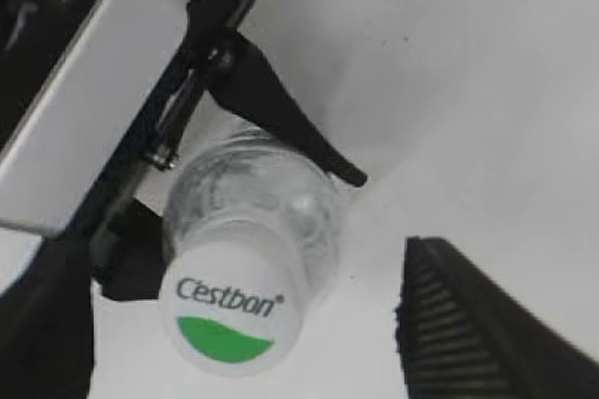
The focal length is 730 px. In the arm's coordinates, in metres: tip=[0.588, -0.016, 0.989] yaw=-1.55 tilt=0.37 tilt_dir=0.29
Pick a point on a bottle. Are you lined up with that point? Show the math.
Bottle: pixel (253, 215)
Where the gripper would land: (266, 247)
Error right in the picture ≈ -0.004 m
Error up in the picture ≈ 0.004 m
Picture right, in the arm's axes = (cos(yaw), sin(yaw)) = (cos(-1.55), sin(-1.55)) = (0.021, -1.000)
Picture up, in the arm's axes = (-sin(yaw), cos(yaw)) = (1.000, 0.021)
Move = error right × picture right + error up × picture up = -0.004 × (0.021, -1.000) + 0.004 × (1.000, 0.021) = (0.004, 0.004) m
Target = tip + move = (0.588, -0.016) + (0.004, 0.004) = (0.592, -0.012) m
Length of the move = √(0.004² + 0.004²) = 0.006 m
Lined up (within 0.02 m)? 0.006 < 0.02, so yes
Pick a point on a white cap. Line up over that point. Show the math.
White cap: pixel (234, 289)
Where the gripper would land: (266, 247)
Error right in the picture ≈ -0.007 m
Error up in the picture ≈ -0.009 m
Picture right, in the arm's axes = (cos(yaw), sin(yaw)) = (cos(-1.55), sin(-1.55)) = (0.021, -1.000)
Picture up, in the arm's axes = (-sin(yaw), cos(yaw)) = (1.000, 0.021)
Move = error right × picture right + error up × picture up = -0.007 × (0.021, -1.000) + (-0.009) × (1.000, 0.021) = (-0.009, 0.007) m
Target = tip + move = (0.588, -0.016) + (-0.009, 0.007) = (0.579, -0.009) m
Length of the move = √((-0.009)² + 0.007²) = 0.011 m
Already lined up (within 0.02 m)? 0.011 < 0.02, so yes
